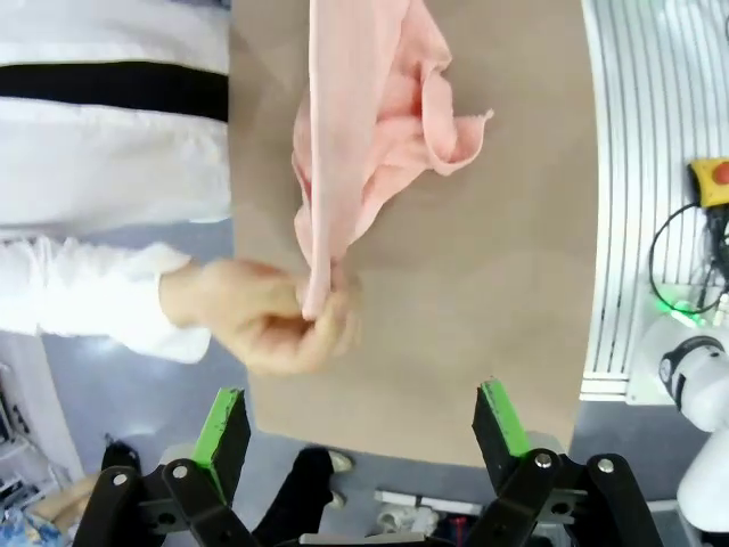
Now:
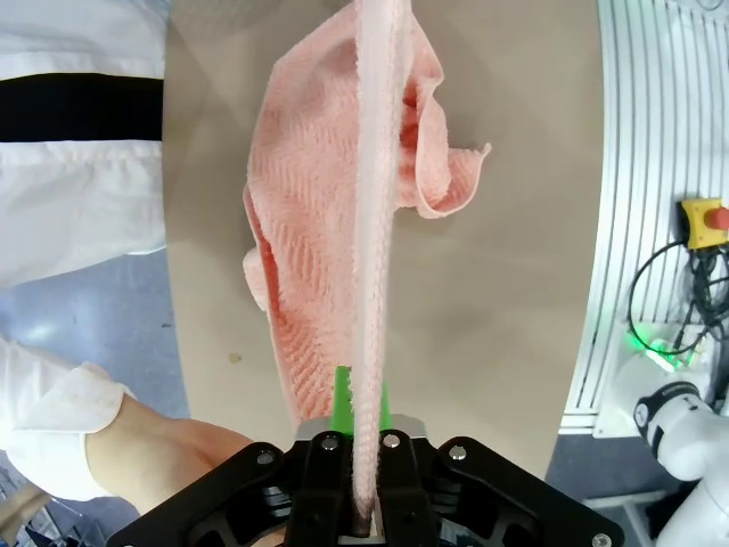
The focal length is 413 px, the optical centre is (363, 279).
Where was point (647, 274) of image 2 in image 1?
[665, 237]
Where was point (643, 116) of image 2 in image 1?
[646, 89]
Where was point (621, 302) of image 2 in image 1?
[642, 266]
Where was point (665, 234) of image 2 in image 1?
[679, 197]
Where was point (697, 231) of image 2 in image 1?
[707, 188]
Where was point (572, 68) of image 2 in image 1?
[563, 43]
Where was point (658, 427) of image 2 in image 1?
[681, 375]
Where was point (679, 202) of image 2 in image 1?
[689, 164]
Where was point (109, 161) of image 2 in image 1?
[186, 132]
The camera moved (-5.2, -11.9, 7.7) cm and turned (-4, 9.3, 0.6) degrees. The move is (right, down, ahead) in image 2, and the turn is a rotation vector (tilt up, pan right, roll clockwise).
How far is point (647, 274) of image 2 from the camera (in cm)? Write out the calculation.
Same point in image 1: (665, 237)
Lens distortion: too large to triangulate
Depth ≈ 60.0 cm
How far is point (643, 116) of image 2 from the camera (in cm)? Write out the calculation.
Same point in image 1: (646, 89)
Lens distortion: too large to triangulate
Depth ≈ 53.5 cm
